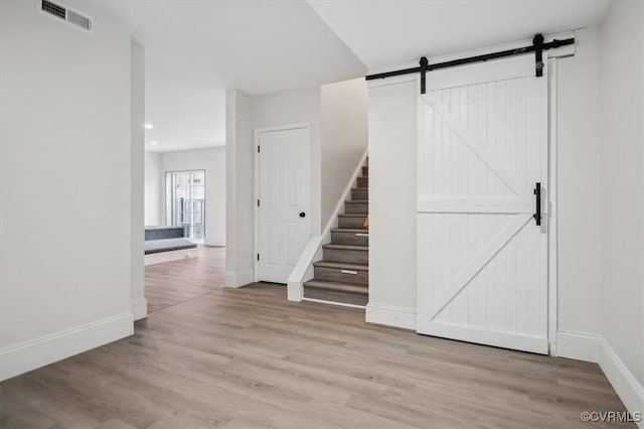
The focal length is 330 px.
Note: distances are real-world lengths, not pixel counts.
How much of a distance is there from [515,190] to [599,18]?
1.24m

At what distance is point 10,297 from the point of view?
2.12m

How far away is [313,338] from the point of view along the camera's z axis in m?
2.78

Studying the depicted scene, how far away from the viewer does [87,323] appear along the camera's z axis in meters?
2.54

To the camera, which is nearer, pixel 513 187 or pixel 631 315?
pixel 631 315

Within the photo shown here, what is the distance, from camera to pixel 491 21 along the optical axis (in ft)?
7.56

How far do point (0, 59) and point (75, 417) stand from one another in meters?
2.17

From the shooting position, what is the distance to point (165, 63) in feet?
12.1

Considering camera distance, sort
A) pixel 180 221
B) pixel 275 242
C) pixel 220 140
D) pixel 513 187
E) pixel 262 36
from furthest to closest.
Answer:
pixel 180 221 → pixel 220 140 → pixel 275 242 → pixel 262 36 → pixel 513 187

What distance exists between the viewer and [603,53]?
226 cm

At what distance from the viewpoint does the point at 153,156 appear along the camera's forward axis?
33.1 ft

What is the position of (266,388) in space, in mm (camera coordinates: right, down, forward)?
(-338, 1051, 2004)

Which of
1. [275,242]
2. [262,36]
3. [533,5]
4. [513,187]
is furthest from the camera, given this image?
[275,242]

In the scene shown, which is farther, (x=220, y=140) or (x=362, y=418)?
(x=220, y=140)

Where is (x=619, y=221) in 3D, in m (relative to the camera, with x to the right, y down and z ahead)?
(1.80, 0.04, 2.00)

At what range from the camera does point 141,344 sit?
2637mm

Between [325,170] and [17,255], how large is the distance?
3258mm

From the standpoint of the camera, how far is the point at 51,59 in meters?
2.32

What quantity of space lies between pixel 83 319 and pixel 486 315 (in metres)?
3.15

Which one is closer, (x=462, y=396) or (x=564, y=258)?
(x=462, y=396)

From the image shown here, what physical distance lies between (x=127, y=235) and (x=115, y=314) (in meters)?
0.67

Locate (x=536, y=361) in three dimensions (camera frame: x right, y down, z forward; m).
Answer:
(1.55, 1.05, 2.38)

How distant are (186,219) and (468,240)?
9.20 metres
